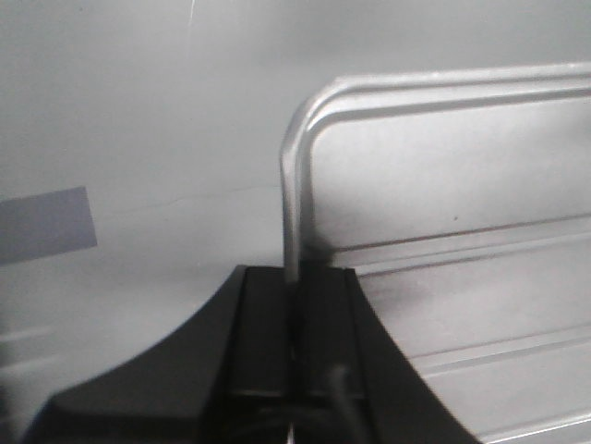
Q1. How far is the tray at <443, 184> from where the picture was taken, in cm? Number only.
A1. 13.8

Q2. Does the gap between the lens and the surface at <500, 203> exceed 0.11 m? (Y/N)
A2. Y

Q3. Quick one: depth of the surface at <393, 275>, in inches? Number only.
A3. 5.7

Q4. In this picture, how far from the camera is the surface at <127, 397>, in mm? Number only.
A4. 60

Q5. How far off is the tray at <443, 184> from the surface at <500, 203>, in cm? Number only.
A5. 2.1

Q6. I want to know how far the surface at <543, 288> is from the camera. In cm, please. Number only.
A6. 15.8

